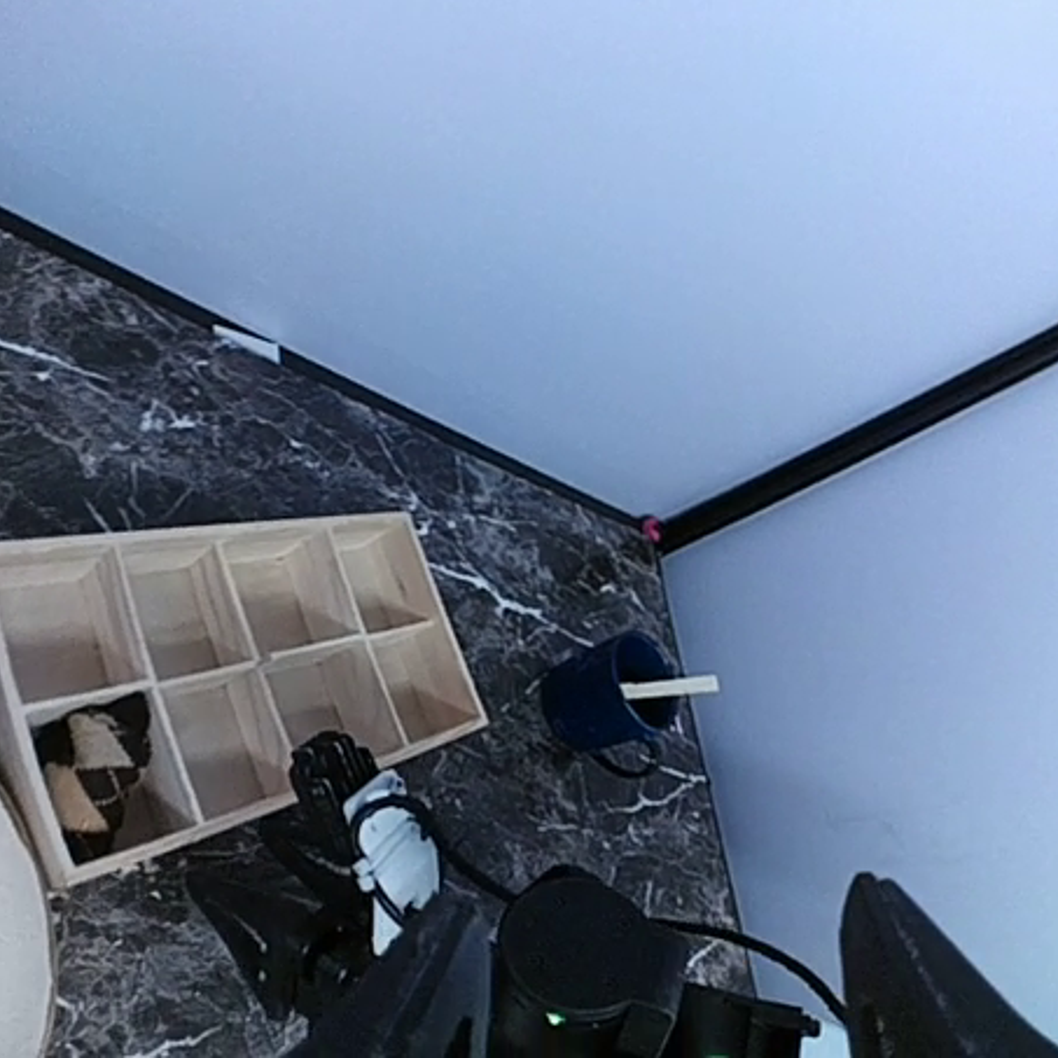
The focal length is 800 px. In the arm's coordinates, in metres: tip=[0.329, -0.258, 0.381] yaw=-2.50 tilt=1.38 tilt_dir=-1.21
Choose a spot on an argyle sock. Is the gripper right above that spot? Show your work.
Argyle sock: at (89, 774)
Going straight down, the gripper lands at: (10, 969)
Error right in the picture ≈ 0.001 m
Error up in the picture ≈ 0.099 m
Picture right, in the arm's axes = (cos(yaw), sin(yaw)) = (cos(-2.50), sin(-2.50)) = (-0.801, -0.598)
Picture up, in the arm's axes = (-sin(yaw), cos(yaw)) = (0.598, -0.801)
Move = error right * picture right + error up * picture up = 0.001 * (-0.801, -0.598) + 0.099 * (0.598, -0.801) = (0.058, -0.080) m
Goal = tip + move = (0.329, -0.258) + (0.058, -0.080) = (0.387, -0.338) m
Distance to move = sqrt(0.058^2 + (-0.080)^2) = 0.099 m
Lined up (within 0.02 m)? 0.099 >= 0.02, so no
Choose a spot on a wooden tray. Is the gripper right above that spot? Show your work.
Wooden tray: at (225, 638)
Going straight down, the gripper lands at: (10, 969)
Error right in the picture ≈ 0.050 m
Error up in the picture ≈ 0.222 m
Picture right, in the arm's axes = (cos(yaw), sin(yaw)) = (cos(-2.50), sin(-2.50)) = (-0.801, -0.598)
Picture up, in the arm's axes = (-sin(yaw), cos(yaw)) = (0.598, -0.801)
Move = error right * picture right + error up * picture up = 0.050 * (-0.801, -0.598) + 0.222 * (0.598, -0.801) = (0.093, -0.208) m
Goal = tip + move = (0.329, -0.258) + (0.093, -0.208) = (0.422, -0.466) m
Distance to move = sqrt(0.093^2 + (-0.208)^2) = 0.228 m
Lined up (within 0.02 m)? 0.228 >= 0.02, so no
